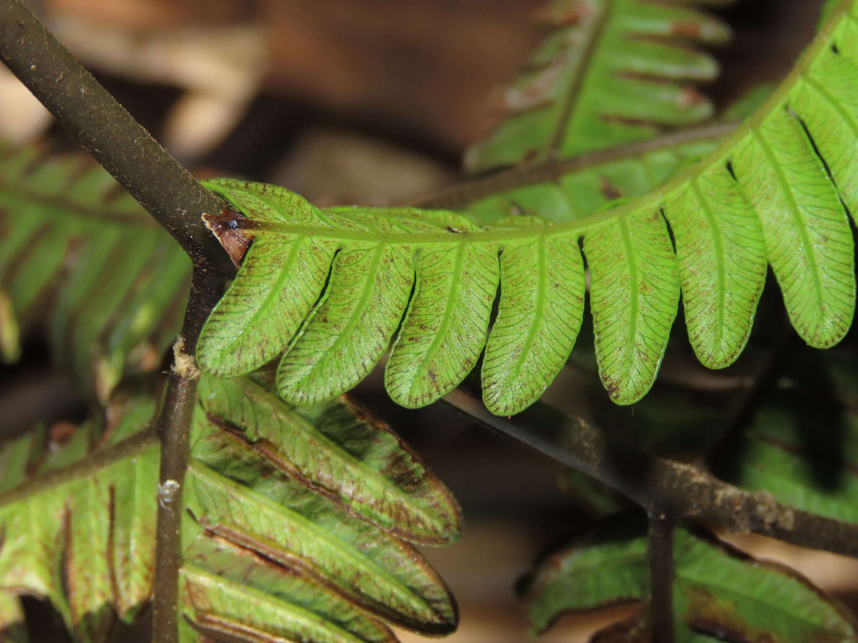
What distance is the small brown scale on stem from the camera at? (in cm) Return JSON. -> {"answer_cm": 6.6}
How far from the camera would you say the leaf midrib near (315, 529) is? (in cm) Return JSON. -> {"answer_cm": 7.4}
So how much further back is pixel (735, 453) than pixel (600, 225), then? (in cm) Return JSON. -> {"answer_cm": 2.4}
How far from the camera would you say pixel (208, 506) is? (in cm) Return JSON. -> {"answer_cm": 7.5}
